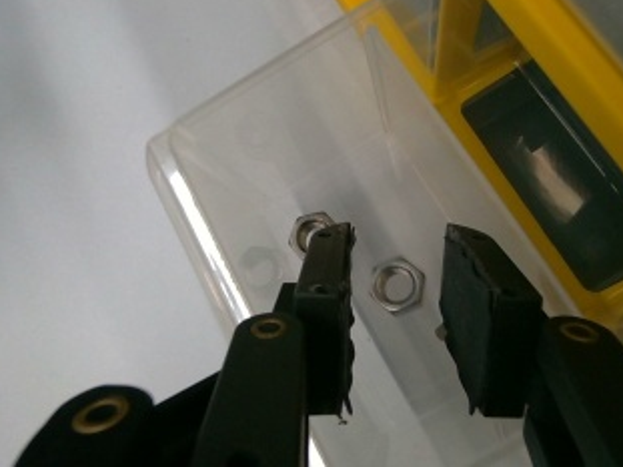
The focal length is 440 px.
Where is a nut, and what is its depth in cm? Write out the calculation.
Position in the image: (395, 285)
Endpoints: (398, 257), (398, 311)
Size in the image = 311 − 257 = 54 px
Physical size ≈ 2.5 cm
Distance = focal length × physical size ÷ size in the image = 440 × 2.5 ÷ 54 = 20.4 cm
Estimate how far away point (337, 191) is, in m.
0.224
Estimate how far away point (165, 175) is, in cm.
12.7
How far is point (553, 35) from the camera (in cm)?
10.0
